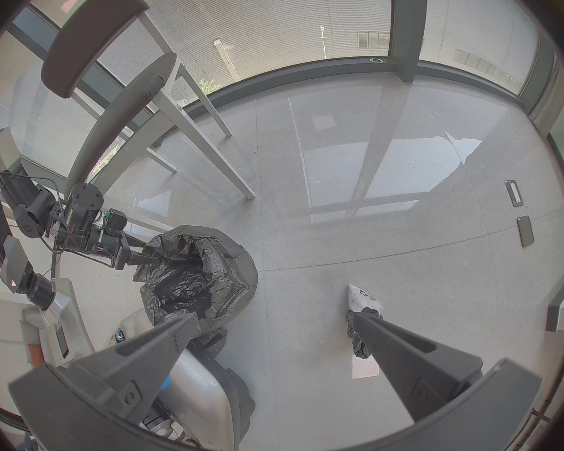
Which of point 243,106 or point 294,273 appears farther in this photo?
point 243,106

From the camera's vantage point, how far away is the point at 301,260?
479 mm

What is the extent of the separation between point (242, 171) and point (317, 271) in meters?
0.454

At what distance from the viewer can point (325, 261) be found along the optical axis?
1.514ft

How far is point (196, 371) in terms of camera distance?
9.26 inches

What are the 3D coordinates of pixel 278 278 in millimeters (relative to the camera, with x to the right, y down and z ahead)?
(-10, 158, 478)

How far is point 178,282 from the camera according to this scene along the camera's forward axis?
0.347 m

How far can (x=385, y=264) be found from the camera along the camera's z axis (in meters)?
0.419

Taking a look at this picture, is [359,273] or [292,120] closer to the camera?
[359,273]

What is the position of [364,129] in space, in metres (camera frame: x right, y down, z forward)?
(0.317, -0.366, 0.552)

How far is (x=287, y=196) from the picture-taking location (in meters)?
0.547

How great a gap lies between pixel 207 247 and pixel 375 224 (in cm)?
45.0

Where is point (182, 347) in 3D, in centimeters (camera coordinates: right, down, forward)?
(-5.3, 6.5, 6.7)

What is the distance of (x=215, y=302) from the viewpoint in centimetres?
25.3

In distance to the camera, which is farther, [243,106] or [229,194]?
[243,106]

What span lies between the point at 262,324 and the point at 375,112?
2.938 ft

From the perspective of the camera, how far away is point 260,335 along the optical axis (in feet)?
1.437

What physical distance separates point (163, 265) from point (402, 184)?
2.354ft

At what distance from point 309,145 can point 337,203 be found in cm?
25.5

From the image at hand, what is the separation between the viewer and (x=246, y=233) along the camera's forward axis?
1.787 feet

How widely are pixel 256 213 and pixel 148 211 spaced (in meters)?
0.636

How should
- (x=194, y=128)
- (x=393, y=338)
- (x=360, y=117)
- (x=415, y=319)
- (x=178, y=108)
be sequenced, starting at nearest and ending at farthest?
(x=393, y=338), (x=178, y=108), (x=194, y=128), (x=415, y=319), (x=360, y=117)

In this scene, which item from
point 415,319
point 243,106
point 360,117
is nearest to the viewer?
point 415,319
